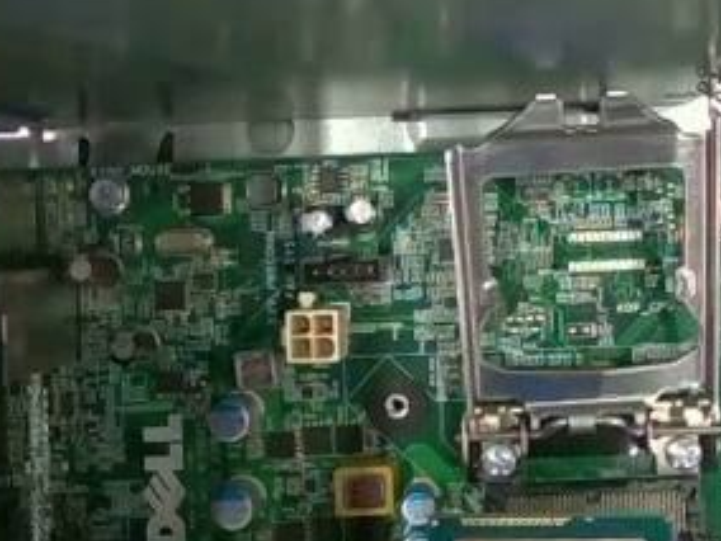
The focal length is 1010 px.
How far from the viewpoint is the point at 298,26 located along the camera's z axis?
12.2 centimetres

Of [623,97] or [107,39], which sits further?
[623,97]

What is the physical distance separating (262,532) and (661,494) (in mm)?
78

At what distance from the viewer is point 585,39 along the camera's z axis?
0.429 feet

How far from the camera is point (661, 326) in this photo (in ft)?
0.634

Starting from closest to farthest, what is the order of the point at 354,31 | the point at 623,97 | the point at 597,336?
the point at 354,31 < the point at 623,97 < the point at 597,336

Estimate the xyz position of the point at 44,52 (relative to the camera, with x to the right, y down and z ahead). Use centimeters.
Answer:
(-4.1, -2.9, 13.5)

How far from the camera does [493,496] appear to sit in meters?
0.198

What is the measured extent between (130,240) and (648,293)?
103mm

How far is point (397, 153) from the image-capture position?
0.656 feet

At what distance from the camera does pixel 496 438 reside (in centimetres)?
19.4

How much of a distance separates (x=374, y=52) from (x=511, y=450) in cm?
9.0

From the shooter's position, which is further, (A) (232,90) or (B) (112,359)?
(B) (112,359)

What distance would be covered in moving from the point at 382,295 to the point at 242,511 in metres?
0.048

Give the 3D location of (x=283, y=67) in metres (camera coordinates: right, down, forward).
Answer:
(-0.011, -0.030, 0.150)

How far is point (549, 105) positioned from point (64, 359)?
0.348 feet

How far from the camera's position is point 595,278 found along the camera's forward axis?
195 mm

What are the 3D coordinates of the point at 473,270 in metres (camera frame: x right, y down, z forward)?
(0.022, 0.000, 0.189)

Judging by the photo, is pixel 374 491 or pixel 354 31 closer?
pixel 354 31

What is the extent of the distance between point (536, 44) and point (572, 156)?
4.3 cm

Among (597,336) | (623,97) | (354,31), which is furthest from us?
(597,336)

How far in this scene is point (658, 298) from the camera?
19.3 centimetres

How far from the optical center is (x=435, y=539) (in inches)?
6.13
